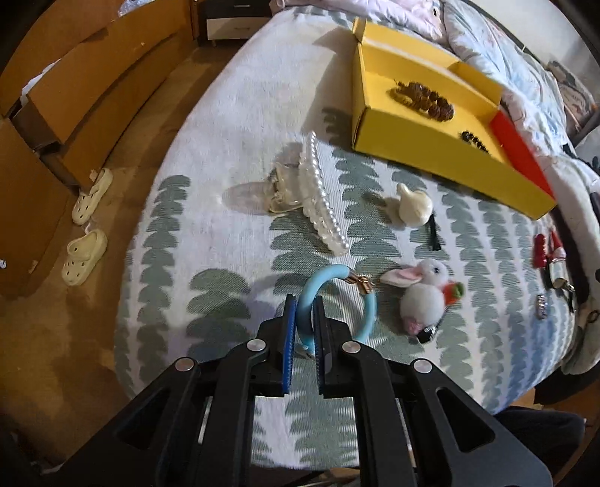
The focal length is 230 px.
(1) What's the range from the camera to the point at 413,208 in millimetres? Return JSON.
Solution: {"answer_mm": 180}
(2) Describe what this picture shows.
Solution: A black gripper reaches over a bed with a white and grey-green patterned cover, where hair accessories, a small plush rabbit and an open yellow box are laid out.
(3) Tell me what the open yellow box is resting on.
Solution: The bed
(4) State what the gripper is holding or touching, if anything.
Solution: The gripper appears to be holding a light blue ring-shaped hair tie between its jaws.
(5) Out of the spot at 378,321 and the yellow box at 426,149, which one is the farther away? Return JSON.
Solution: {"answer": "yellow box at 426,149"}
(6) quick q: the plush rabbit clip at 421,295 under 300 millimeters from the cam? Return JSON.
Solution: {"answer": true}
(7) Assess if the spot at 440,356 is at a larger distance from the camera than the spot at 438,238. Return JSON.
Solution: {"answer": false}
